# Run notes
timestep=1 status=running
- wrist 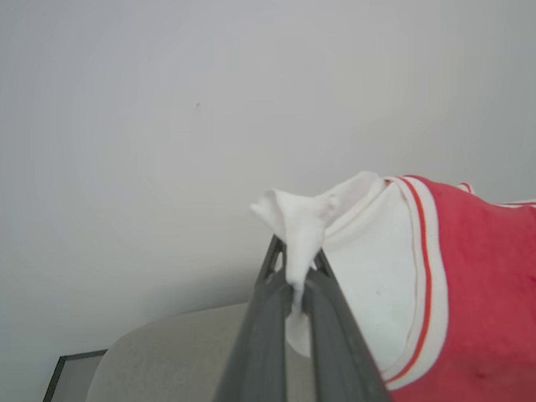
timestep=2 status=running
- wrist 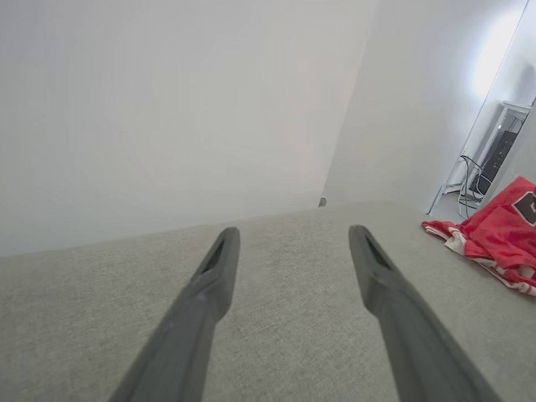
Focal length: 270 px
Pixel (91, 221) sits 383 millimeters from the camera.
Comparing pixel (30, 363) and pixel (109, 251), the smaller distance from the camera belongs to pixel (30, 363).
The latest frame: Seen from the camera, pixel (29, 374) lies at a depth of 153 millimeters.
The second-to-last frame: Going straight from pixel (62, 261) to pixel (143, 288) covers 158 millimeters.
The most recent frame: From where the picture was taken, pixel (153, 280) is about 227 millimeters away.
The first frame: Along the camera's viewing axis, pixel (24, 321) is 605 millimeters out.
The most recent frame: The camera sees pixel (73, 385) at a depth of 151 millimeters.
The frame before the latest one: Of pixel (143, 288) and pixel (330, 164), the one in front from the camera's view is pixel (330, 164).
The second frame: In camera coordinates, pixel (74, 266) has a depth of 230 millimeters.
